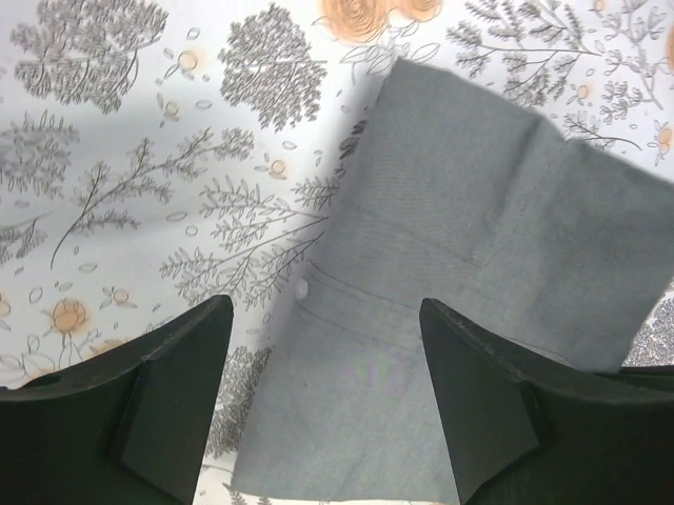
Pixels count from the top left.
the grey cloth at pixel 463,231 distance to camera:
10.4 inches
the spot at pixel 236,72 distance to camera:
8.7 inches
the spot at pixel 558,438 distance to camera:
2.4 inches
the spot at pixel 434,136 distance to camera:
9.5 inches
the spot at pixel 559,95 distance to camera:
11.2 inches
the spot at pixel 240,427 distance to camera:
11.2 inches
